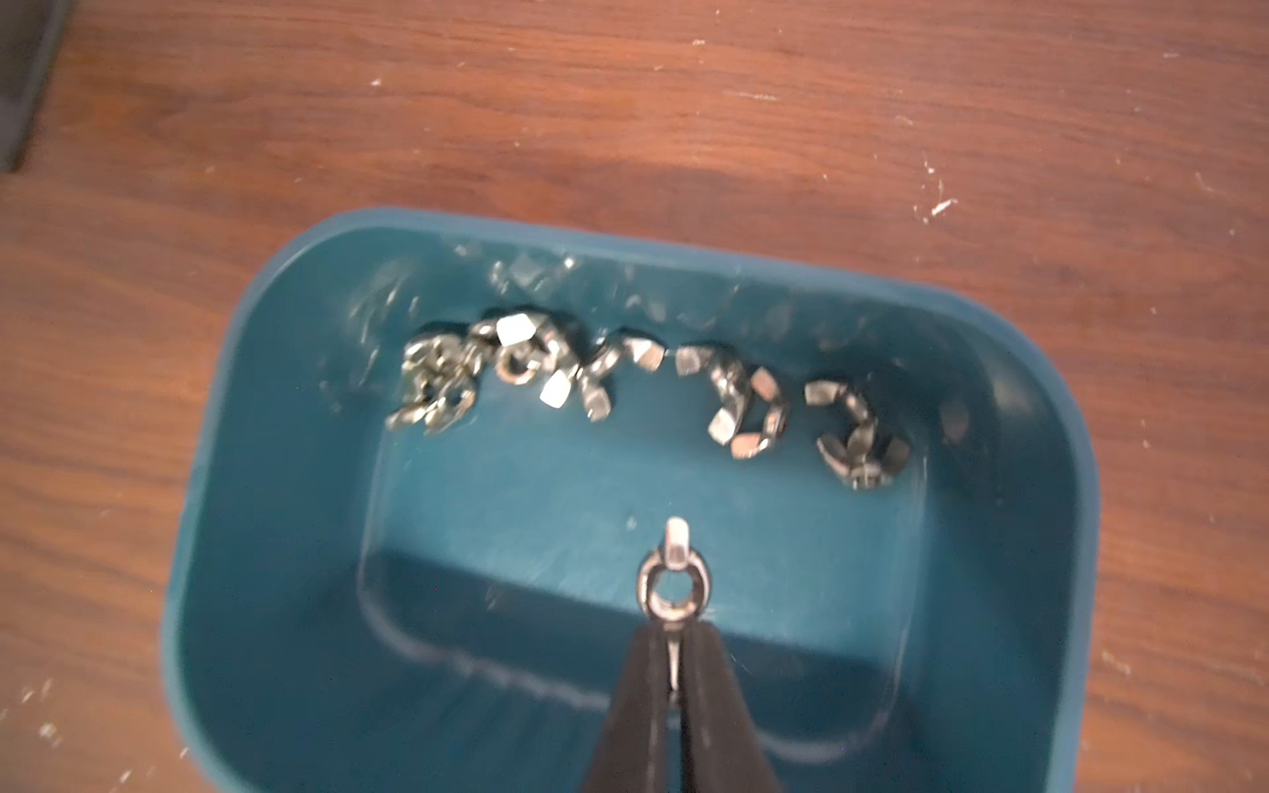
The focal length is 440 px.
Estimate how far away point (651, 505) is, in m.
0.184
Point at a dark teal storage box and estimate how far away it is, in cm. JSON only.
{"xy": [403, 615], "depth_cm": 18.8}
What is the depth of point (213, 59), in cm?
23.6
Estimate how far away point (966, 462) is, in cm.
15.3
